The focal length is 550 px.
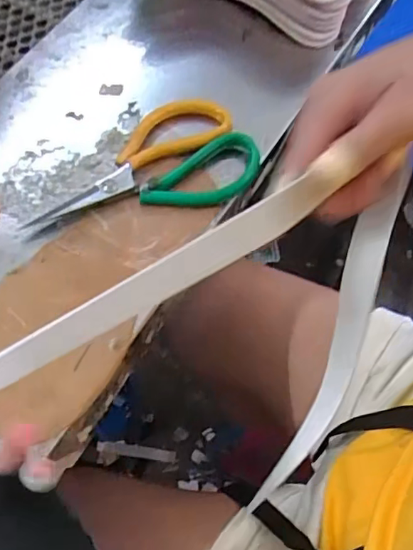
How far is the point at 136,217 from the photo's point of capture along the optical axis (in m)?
0.44

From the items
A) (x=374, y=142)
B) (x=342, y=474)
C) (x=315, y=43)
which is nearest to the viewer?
(x=374, y=142)

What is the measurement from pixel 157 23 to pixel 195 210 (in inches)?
9.65

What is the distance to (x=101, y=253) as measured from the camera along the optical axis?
1.387 feet

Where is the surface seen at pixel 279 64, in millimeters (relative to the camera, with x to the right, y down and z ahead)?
(67, -187, 557)

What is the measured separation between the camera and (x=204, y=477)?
100.6cm

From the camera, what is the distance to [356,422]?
43.8cm

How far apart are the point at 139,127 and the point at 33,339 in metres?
0.26

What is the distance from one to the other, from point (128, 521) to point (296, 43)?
47.5cm

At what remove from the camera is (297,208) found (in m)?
0.30

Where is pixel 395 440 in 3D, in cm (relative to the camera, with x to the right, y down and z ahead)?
(13.8, 12.2, 38.5)

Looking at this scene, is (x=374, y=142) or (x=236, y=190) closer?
(x=374, y=142)

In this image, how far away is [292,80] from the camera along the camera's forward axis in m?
0.56

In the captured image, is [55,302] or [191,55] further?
[191,55]

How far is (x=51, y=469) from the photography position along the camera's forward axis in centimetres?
26.5

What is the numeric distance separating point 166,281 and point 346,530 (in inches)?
8.79

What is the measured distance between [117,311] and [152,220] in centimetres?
15.9

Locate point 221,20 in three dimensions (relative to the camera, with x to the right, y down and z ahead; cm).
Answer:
(1.4, -23.5, 58.4)

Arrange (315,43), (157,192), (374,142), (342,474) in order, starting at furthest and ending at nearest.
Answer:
(315,43), (157,192), (342,474), (374,142)

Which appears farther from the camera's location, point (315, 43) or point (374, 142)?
point (315, 43)

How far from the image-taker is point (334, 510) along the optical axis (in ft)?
1.26

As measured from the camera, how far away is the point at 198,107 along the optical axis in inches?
19.49

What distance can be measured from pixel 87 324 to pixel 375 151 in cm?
17.4
